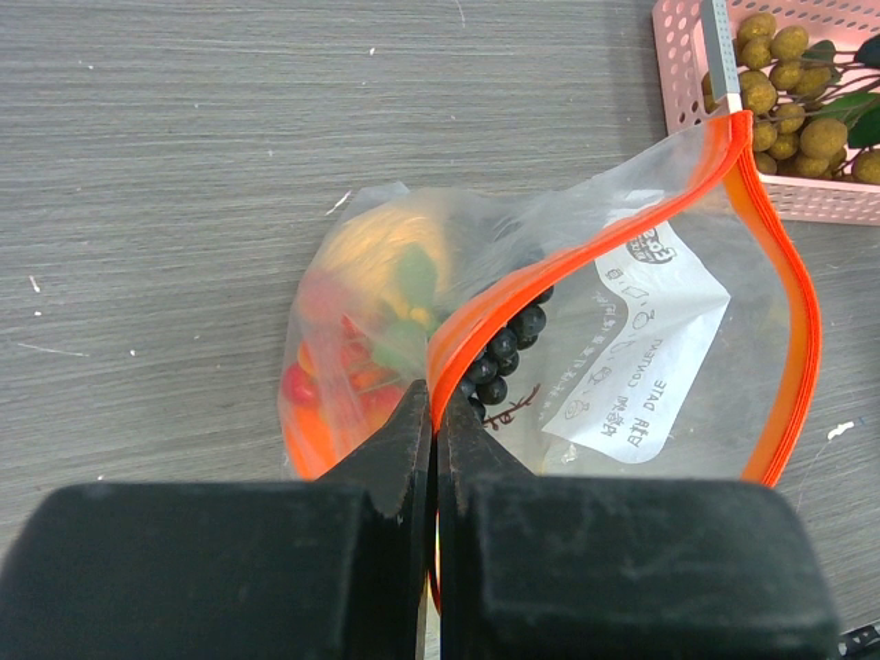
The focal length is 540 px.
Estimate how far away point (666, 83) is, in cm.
44.8
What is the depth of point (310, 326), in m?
0.328
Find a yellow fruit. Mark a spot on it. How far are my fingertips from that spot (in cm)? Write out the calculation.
Where the fingertips would meet: pixel (431, 393), depth ≈ 14.9 cm
Yellow fruit: pixel (822, 138), depth ≈ 37.3 cm
Ahead = object depth - fingertip depth = 37.3 - 14.9 = 22.4 cm
Right of the fingertips ≈ 27.1 cm
Down from the fingertips ≈ -15.3 cm
Straight-line distance = √(ahead² + right² + down²) = √(22.4² + 27.1² + (-15.3)²) = 38.3 cm
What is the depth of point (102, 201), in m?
0.328
